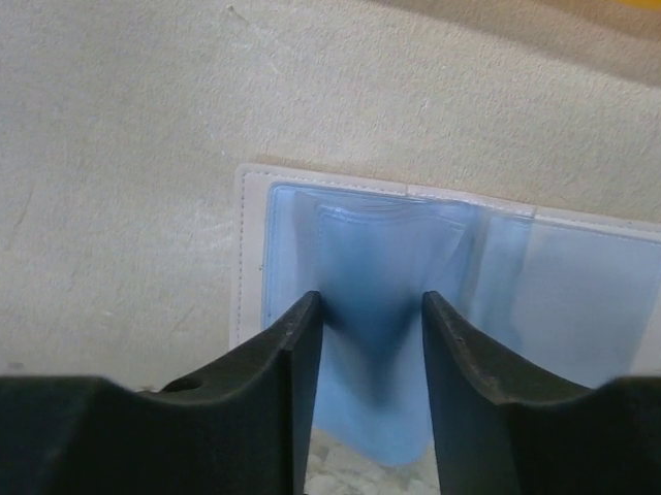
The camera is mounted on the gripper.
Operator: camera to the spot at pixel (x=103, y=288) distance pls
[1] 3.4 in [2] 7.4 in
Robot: 2
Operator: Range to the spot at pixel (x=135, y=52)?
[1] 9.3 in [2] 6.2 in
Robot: 2
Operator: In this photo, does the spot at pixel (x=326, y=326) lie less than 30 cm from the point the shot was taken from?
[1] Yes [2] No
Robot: 1
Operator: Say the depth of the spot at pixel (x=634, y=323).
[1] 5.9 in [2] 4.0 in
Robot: 1
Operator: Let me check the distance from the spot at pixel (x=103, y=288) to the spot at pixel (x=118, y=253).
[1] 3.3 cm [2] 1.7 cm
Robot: 2
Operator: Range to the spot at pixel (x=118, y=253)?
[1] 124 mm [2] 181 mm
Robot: 2
